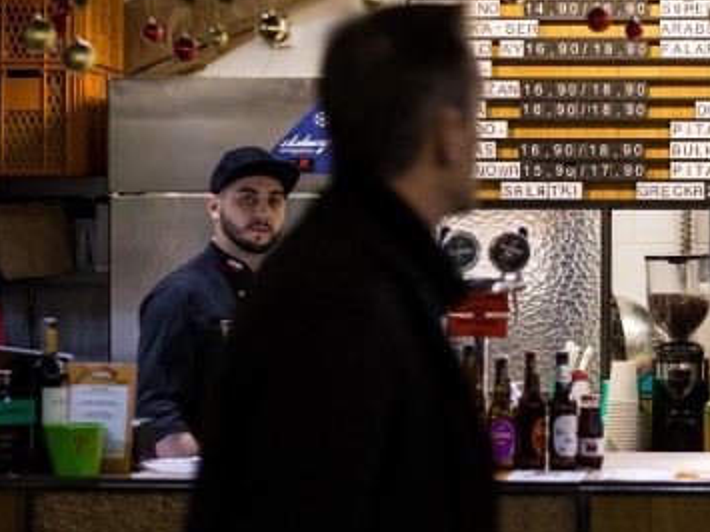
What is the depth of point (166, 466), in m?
4.426
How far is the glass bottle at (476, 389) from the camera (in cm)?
446.1
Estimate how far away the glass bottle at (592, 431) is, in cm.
447.3
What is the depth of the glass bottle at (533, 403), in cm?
441.4
